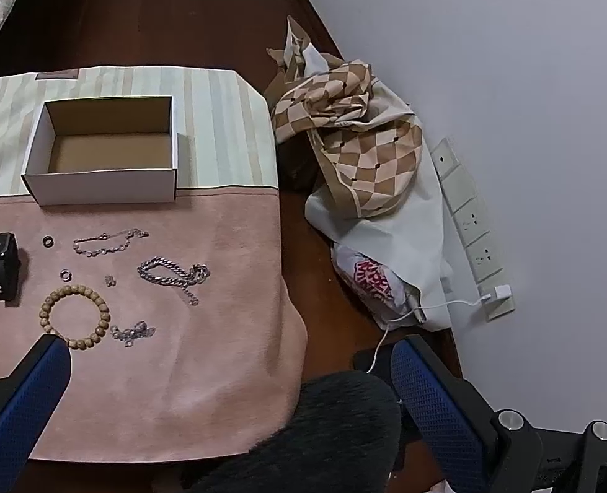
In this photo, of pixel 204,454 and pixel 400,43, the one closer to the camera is pixel 204,454.
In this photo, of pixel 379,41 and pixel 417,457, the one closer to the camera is pixel 417,457.
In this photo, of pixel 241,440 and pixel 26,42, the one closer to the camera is pixel 241,440.
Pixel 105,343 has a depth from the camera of 35.9 centimeters.
